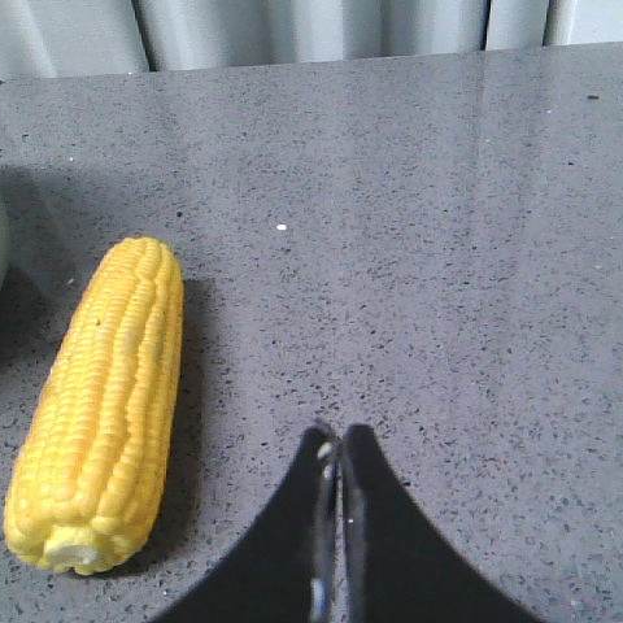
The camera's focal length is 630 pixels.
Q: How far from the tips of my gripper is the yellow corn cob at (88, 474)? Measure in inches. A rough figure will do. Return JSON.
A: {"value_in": 5}
